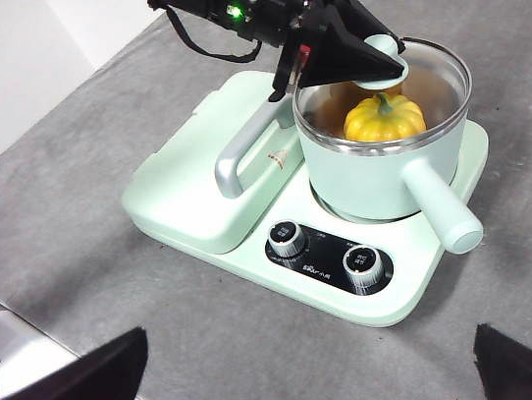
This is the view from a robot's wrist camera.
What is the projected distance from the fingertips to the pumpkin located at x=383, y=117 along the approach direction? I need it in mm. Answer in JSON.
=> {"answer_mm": 331}
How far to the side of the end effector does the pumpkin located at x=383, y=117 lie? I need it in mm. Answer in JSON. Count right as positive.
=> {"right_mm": 70}
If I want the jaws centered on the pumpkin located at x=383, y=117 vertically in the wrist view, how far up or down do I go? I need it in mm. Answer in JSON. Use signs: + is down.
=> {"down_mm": -23}
